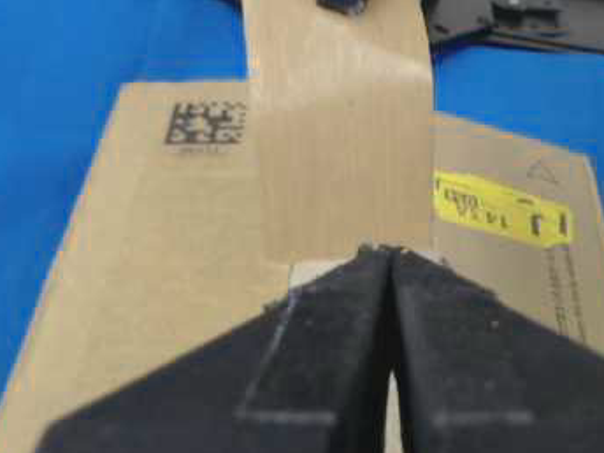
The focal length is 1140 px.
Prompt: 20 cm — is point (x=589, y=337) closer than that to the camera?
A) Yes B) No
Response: B

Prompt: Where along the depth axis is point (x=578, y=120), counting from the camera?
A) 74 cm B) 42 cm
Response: A

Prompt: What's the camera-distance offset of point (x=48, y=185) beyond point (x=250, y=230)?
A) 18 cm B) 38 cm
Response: A

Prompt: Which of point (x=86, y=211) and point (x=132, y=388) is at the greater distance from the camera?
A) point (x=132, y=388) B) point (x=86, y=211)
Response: B

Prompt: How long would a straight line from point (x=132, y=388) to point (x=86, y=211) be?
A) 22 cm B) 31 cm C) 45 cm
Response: B

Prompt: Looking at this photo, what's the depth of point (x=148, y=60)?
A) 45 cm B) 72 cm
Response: B

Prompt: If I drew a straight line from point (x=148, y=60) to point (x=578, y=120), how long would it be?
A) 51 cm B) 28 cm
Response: B

